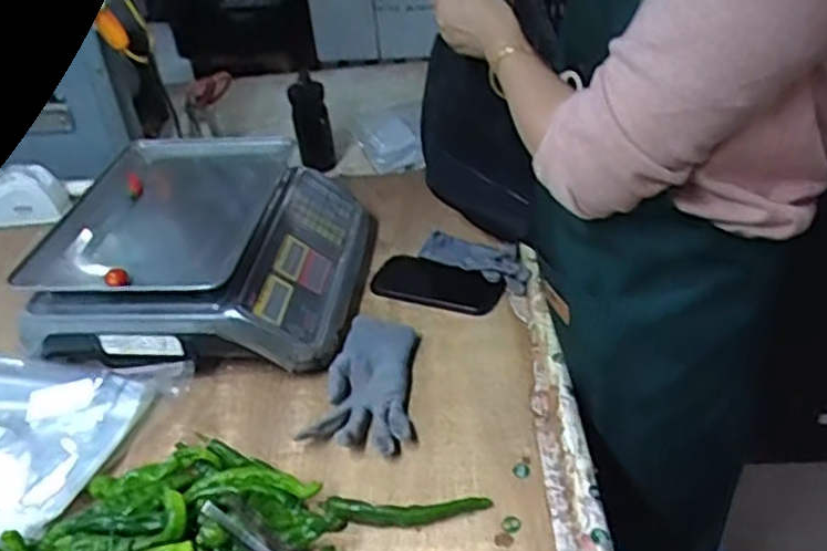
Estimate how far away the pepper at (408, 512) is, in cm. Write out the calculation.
Opposite edges: (321, 505), (493, 505)
Real size across the line of sight ≈ 15.2 cm
Apparent size = 493 - 321 = 172 px
Focal length ≈ 740 px
Distance = focal length * real size / apparent size = 740 * 15.2 / 172 = 65.4 cm
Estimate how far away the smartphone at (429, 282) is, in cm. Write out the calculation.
Opposite edges: (376, 271), (500, 298)
Real size across the line of sight ≈ 16.0 cm
Apparent size = sqrt((500 - 376)^2 + (298 - 271)^2) = 127 px
Distance = focal length * real size / apparent size = 740 * 16.0 / 127 = 93.2 cm
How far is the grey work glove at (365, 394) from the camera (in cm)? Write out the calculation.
Opposite edges: (377, 317), (353, 448)
Real size across the line of sight ≈ 14.0 cm
Apparent size = sqrt((377 - 353)^2 + (448 - 317)^2) = 133 px
Distance = focal length * real size / apparent size = 740 * 14.0 / 133 = 77.9 cm
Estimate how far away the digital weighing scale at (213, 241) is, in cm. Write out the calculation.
Opposite edges: (12, 271), (366, 280)
Real size across the line of sight ≈ 43.7 cm
Apparent size = sqrt((366 - 12)^2 + (280 - 271)^2) = 354 px
Distance = focal length * real size / apparent size = 740 * 43.7 / 354 = 91.4 cm
